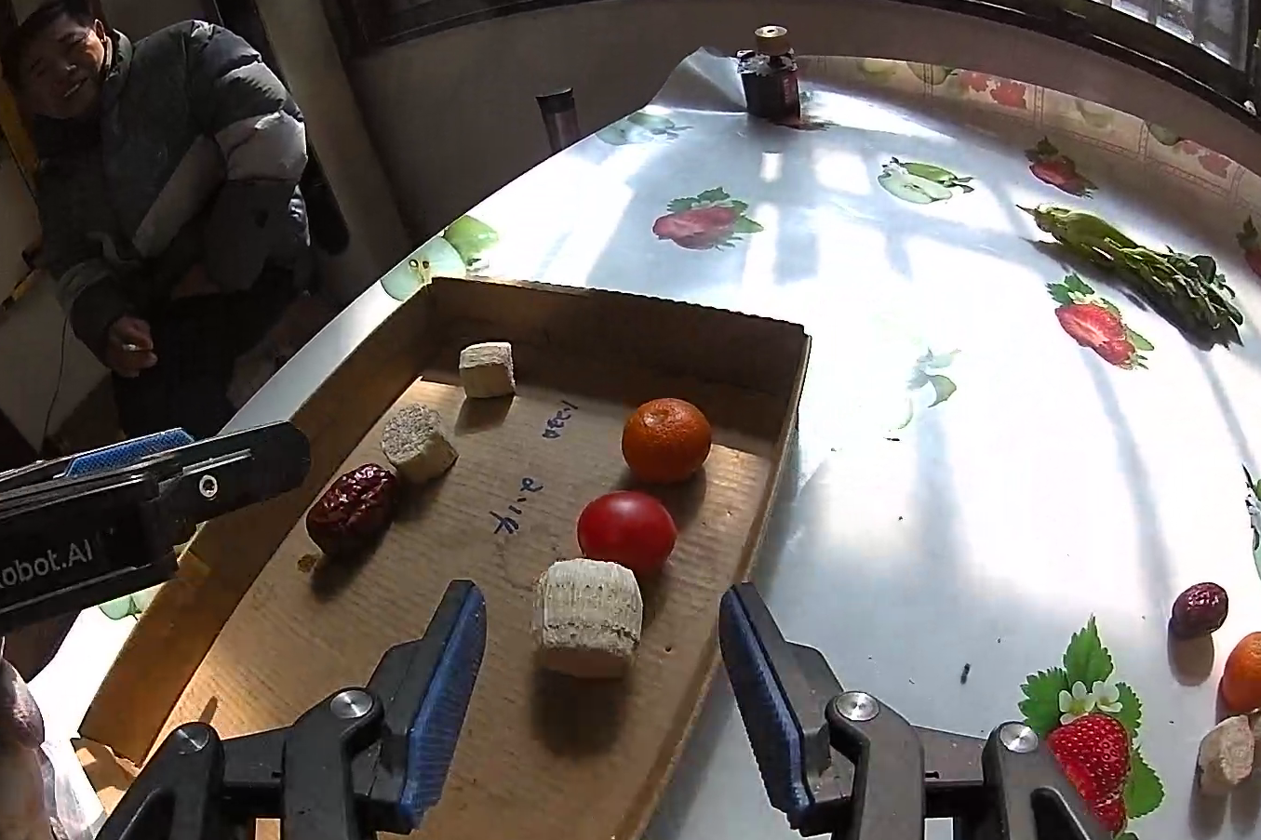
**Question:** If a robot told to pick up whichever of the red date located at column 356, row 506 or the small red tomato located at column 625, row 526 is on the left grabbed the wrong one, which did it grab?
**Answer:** The small red tomato

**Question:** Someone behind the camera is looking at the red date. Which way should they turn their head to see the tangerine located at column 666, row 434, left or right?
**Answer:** Right

